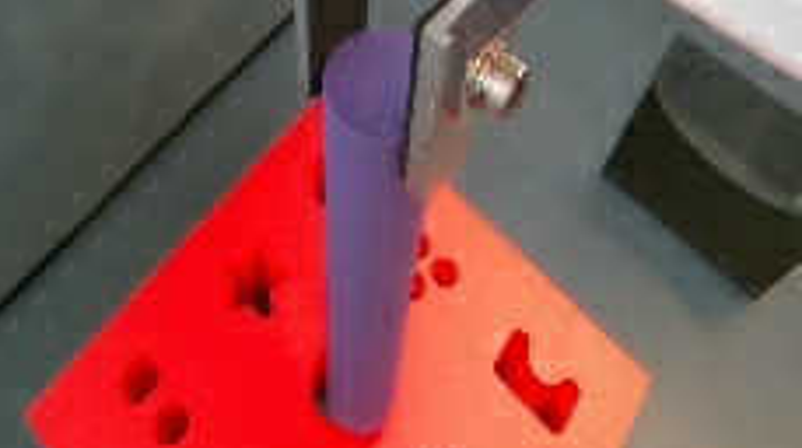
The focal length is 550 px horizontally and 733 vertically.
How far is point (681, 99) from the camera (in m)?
0.421
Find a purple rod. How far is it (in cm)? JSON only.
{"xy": [372, 222], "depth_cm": 17.0}
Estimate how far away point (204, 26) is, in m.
0.399
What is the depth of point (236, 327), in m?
0.291
